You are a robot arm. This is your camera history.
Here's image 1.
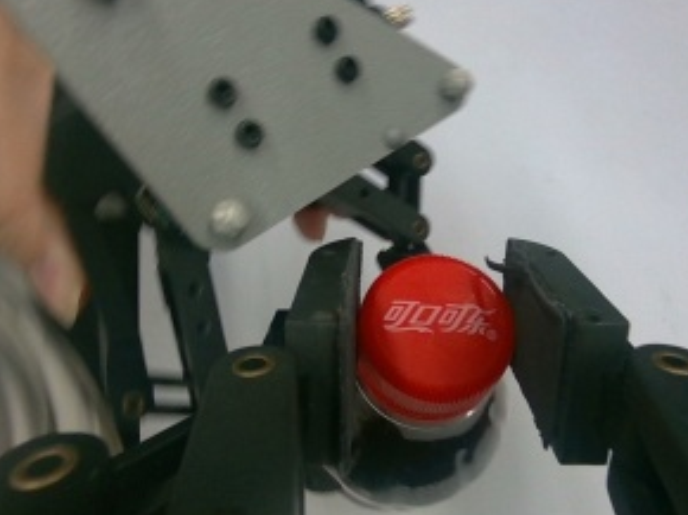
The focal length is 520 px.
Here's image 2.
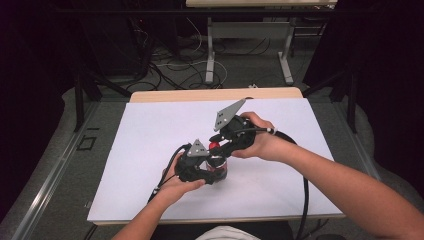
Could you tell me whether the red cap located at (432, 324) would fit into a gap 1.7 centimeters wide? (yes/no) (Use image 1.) no
